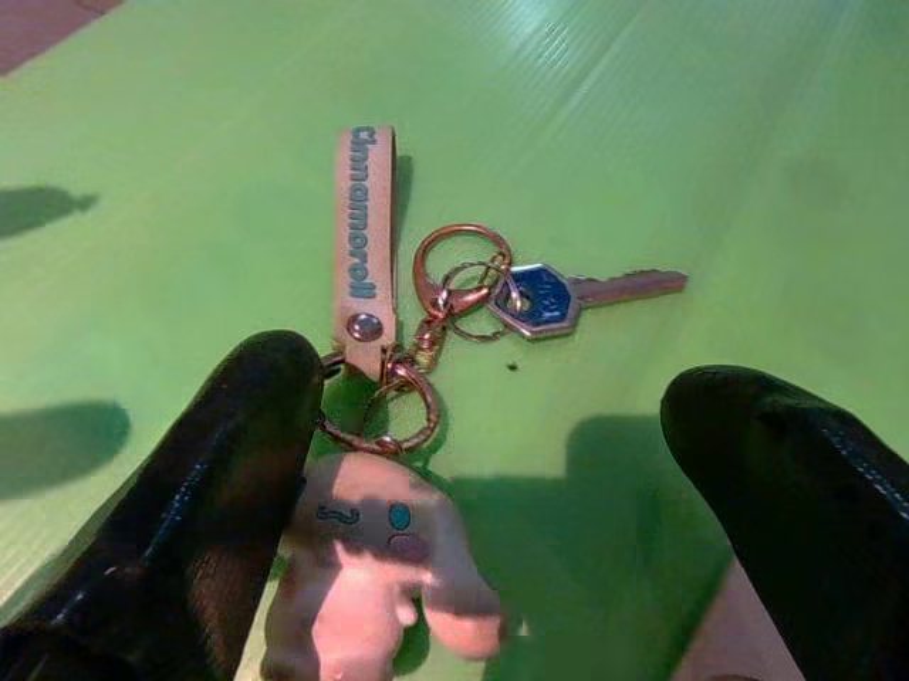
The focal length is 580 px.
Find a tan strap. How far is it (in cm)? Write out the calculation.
Position in the image: (354, 227)
Endpoints: (334, 253), (392, 253)
Apparent size = 392 - 334 = 58 px
Real size ≈ 1.3 cm
Distance = focal length × real size / apparent size = 580 × 1.3 / 58 = 13.0 cm
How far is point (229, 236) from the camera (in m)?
0.139
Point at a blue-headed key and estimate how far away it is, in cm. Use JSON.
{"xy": [568, 294], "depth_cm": 12.8}
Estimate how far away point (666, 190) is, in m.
0.149
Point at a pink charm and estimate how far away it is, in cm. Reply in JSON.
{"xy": [372, 568], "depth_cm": 8.8}
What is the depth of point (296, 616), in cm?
8.5
